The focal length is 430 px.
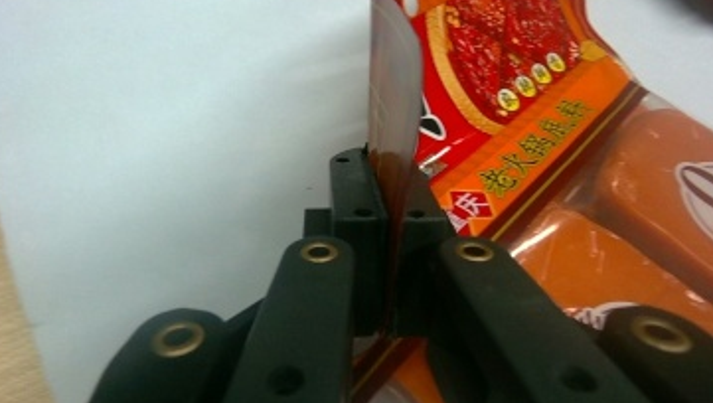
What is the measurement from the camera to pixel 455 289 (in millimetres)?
69

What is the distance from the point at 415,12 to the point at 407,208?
0.302ft

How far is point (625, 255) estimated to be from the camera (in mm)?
111

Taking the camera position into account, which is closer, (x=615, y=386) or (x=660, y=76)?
(x=615, y=386)

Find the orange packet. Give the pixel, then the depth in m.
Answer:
(536,97), 0.150 m

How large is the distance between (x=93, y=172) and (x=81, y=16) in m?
0.066

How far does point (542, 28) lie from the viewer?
171 millimetres

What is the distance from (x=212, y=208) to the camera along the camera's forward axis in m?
0.113

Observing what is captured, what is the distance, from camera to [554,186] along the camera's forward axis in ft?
0.405

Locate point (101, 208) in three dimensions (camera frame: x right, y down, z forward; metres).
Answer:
(-0.065, 0.002, 0.107)

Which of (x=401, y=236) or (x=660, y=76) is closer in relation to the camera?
(x=401, y=236)

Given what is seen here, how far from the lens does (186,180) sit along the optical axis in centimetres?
11.6

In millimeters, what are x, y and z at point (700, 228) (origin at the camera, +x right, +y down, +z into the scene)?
(95, 7, 121)

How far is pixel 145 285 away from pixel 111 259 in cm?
1.1

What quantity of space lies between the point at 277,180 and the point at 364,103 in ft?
0.145

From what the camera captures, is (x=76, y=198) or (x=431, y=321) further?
(x=76, y=198)

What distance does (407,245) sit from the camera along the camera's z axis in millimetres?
84

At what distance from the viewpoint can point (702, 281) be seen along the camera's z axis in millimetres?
111
